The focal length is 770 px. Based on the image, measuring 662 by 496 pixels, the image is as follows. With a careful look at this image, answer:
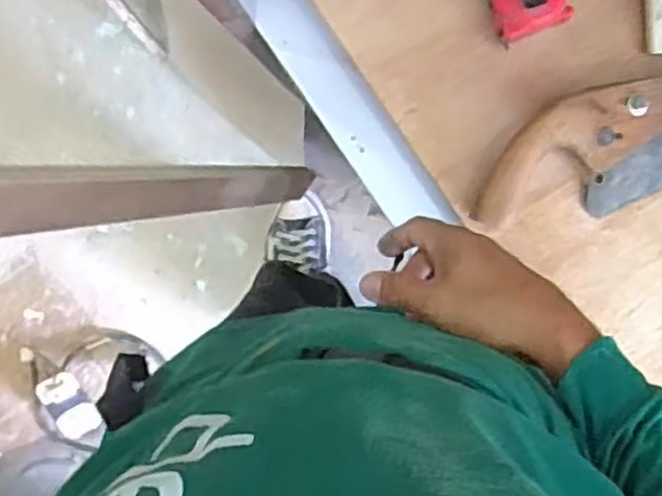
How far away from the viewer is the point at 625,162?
2.008ft

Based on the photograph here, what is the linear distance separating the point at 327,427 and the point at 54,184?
243mm

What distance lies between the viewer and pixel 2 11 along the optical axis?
59.32 inches

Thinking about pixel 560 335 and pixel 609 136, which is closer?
pixel 560 335

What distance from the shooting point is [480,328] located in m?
0.48

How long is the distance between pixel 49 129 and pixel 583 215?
1134 mm

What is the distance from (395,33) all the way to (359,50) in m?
0.03

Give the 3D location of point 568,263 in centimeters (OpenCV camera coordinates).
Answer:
(20.3, 1.3, 62.3)

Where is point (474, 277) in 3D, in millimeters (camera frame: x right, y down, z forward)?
(96, 19, 493)

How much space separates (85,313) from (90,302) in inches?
0.88

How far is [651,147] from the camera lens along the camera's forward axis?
61.0 cm

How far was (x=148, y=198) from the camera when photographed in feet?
1.93

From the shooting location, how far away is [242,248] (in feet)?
4.75

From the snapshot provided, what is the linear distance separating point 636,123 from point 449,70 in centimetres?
16.2

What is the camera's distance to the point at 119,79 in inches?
58.13

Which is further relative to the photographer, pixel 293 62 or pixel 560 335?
pixel 293 62

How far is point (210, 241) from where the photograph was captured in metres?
1.45

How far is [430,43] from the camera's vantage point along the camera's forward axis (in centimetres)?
64.3

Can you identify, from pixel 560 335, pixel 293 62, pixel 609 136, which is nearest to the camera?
pixel 560 335

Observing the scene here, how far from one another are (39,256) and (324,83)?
3.181 feet

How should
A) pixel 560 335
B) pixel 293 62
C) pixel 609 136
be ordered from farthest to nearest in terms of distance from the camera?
pixel 293 62 > pixel 609 136 > pixel 560 335

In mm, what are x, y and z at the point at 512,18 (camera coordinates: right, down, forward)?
(147, -183, 600)
